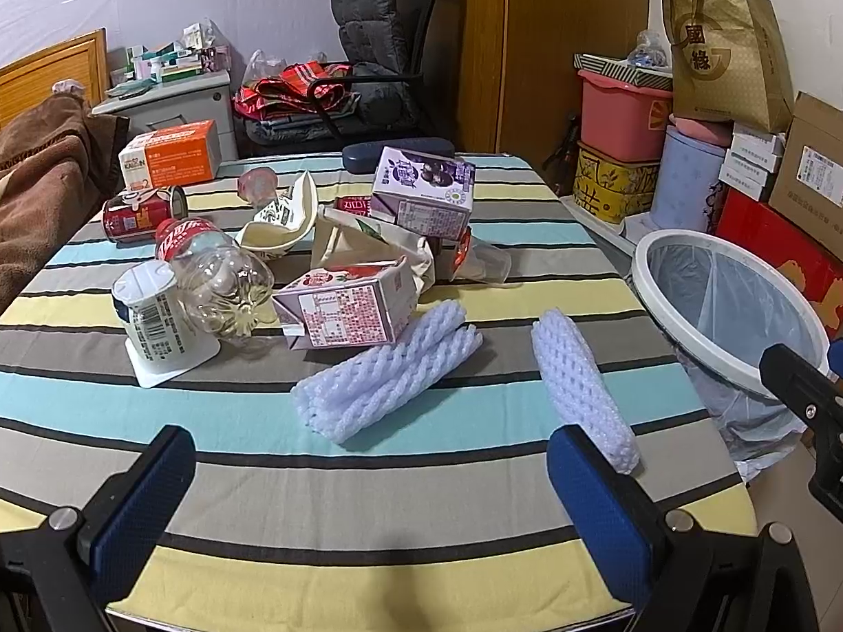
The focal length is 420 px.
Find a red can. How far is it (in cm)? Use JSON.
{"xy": [142, 212], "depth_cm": 36.0}
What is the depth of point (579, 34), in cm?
80.7
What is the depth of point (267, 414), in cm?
22.2
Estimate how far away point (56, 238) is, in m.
0.63
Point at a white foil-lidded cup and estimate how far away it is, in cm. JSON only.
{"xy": [157, 317], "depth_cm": 22.3}
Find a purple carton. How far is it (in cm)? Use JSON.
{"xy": [424, 198], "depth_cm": 27.5}
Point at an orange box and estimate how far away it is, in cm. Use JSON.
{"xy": [171, 156], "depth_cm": 47.4}
